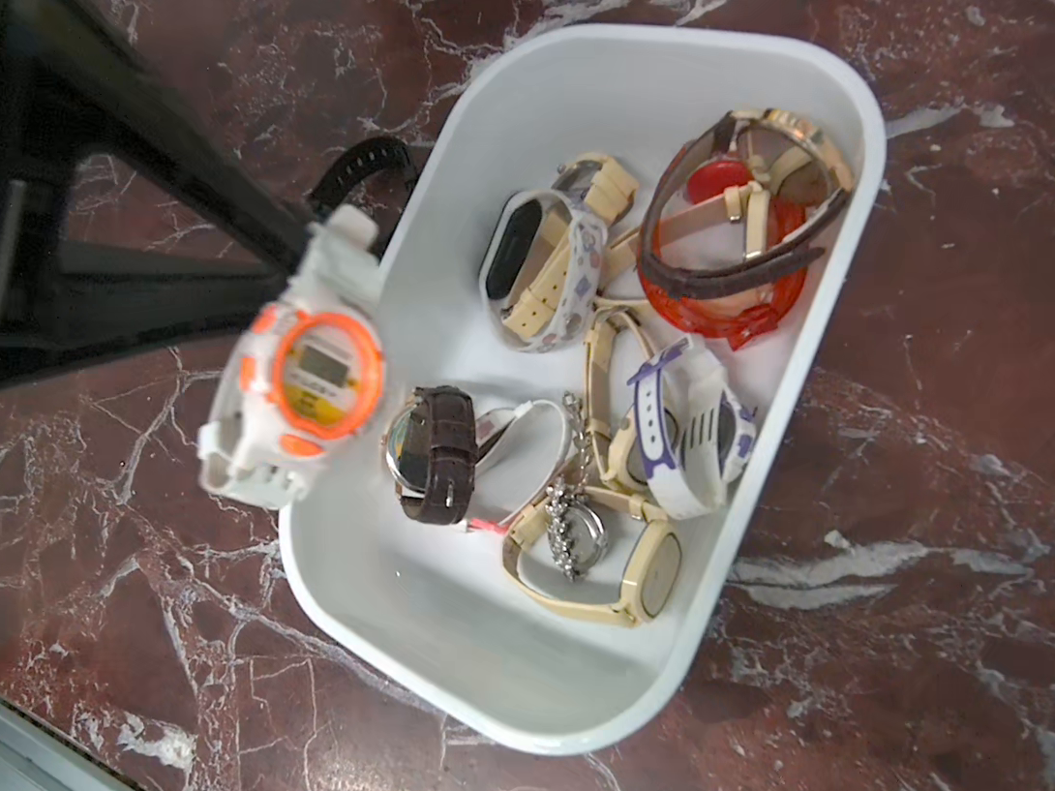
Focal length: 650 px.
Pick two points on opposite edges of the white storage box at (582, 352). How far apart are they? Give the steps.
Physical size ~ 24.5 cm
Edge pixels: (439, 707), (712, 31)
Apparent size = sqrt((712 - 439)**2 + (707 - 31)**2) = 729 px
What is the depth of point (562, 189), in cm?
28.7
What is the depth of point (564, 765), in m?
0.260
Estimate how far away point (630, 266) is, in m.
0.292
